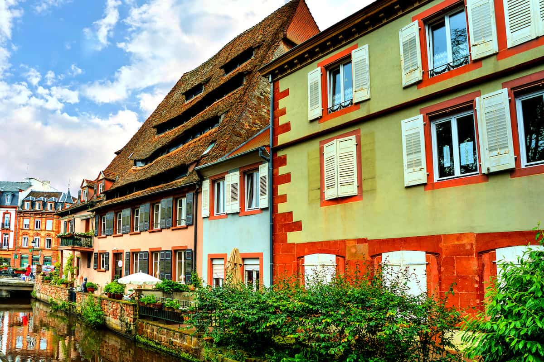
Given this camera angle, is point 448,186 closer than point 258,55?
Yes

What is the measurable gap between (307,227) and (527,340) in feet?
22.8

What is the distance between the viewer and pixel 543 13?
25.8 ft

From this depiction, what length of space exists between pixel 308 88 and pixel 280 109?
1.33m

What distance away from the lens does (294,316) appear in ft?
28.0

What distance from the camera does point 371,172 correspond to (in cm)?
1042

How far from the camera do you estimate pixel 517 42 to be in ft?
26.7

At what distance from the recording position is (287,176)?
12953 millimetres

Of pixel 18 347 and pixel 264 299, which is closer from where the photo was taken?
pixel 264 299

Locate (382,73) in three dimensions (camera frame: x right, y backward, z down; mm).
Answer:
(2452, -10516, -2391)

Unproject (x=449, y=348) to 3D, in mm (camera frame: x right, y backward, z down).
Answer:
(3043, -8117, 2872)

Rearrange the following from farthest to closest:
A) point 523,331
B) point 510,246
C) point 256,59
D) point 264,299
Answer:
1. point 256,59
2. point 264,299
3. point 510,246
4. point 523,331

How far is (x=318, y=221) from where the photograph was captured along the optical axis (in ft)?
38.4

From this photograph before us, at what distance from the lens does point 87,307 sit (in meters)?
21.3

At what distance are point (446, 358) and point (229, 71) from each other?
19.3m

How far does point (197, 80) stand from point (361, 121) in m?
17.9

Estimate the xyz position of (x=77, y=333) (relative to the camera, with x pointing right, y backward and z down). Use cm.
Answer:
(-798, -1944, 628)

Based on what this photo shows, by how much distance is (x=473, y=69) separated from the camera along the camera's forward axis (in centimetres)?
872

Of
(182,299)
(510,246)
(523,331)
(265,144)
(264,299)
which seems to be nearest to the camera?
(523,331)

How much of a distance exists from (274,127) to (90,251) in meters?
20.9

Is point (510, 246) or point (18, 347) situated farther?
point (18, 347)

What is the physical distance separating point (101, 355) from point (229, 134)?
8864 mm

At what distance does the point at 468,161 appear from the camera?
8703 millimetres
